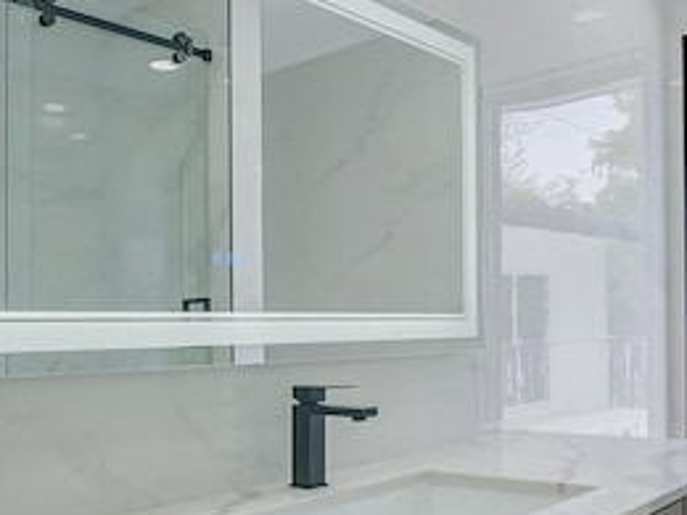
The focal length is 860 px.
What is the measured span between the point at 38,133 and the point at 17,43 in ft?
0.39

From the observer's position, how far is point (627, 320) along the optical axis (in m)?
2.72

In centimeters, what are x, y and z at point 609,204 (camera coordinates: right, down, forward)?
(81, -16, 265)

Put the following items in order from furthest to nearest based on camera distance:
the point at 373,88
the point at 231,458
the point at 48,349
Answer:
1. the point at 373,88
2. the point at 231,458
3. the point at 48,349

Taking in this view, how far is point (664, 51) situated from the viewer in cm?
314

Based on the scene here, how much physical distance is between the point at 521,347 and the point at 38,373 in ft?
4.49

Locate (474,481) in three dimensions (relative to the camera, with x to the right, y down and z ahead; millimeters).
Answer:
(240, 414, 1556)

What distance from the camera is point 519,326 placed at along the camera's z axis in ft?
7.18

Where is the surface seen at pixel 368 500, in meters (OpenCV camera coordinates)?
(0.04, 0.43, 1.49)

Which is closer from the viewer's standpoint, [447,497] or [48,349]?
[48,349]

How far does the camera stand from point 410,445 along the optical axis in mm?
1839

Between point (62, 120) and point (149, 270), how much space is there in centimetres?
25

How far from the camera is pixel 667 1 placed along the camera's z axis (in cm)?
316

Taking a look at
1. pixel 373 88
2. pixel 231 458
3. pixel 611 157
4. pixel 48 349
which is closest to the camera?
pixel 48 349

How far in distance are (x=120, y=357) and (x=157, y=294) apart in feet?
0.40

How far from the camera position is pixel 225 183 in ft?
4.75

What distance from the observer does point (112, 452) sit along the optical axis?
122cm

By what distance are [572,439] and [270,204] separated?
97cm

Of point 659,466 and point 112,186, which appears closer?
point 112,186

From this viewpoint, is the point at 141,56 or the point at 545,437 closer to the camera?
the point at 141,56

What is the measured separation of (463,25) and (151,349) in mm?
1185

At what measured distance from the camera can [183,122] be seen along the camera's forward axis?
1.38 metres

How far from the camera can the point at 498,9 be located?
2.19 meters
